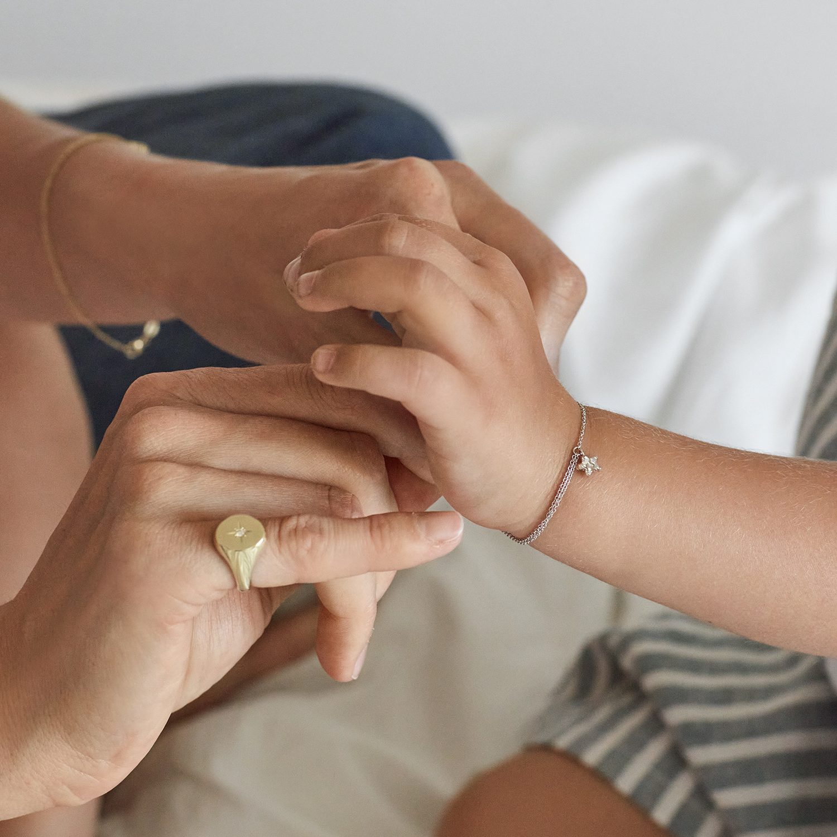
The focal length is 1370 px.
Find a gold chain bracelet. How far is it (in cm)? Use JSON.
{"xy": [55, 264], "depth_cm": 48.3}
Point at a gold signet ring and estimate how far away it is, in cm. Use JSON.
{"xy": [240, 546], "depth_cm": 33.1}
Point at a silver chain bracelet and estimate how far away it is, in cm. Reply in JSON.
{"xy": [565, 482], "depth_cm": 37.9}
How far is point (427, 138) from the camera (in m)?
0.677
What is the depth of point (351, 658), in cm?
36.9
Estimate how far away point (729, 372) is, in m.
0.679
